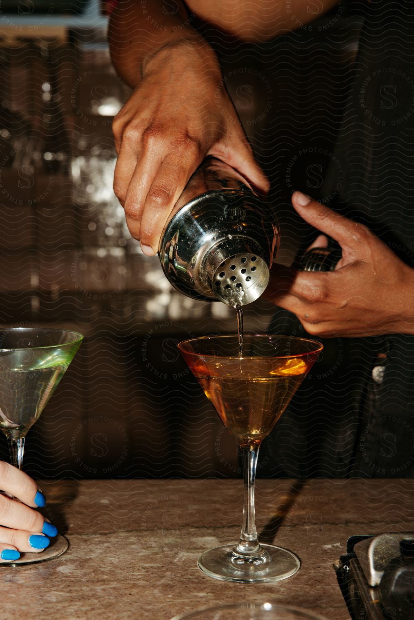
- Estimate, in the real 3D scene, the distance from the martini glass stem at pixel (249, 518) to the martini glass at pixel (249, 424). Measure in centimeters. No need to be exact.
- 7 cm
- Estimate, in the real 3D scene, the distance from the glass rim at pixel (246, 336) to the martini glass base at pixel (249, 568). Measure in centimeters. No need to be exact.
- 17 cm
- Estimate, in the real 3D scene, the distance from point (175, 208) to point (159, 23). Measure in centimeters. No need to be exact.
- 31 cm
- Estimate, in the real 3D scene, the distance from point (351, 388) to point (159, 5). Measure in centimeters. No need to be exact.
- 47 cm
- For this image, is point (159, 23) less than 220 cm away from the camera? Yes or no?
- yes
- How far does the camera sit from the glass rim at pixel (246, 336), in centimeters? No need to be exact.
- 77 cm
